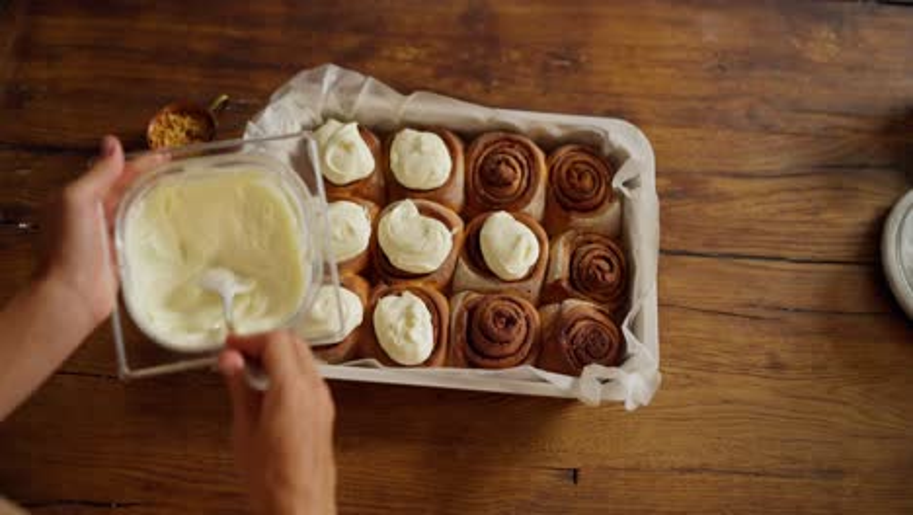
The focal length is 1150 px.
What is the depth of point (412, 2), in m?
1.06
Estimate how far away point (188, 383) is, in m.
0.92
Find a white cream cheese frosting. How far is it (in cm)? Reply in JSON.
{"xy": [209, 242], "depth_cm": 76.1}
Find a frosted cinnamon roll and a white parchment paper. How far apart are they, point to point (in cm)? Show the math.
Frosted cinnamon roll: pixel (502, 256), depth ≈ 91.6 cm
White parchment paper: pixel (545, 131), depth ≈ 97.2 cm
Offset in the image plane ≈ 11.3 cm
Depth offset = 97.2 − 91.6 = 5.6 cm
Distance = √(offset in the image plane² + depth offset²) = √(11.3² + 5.6²) = 12.6 cm
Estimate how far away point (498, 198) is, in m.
0.95
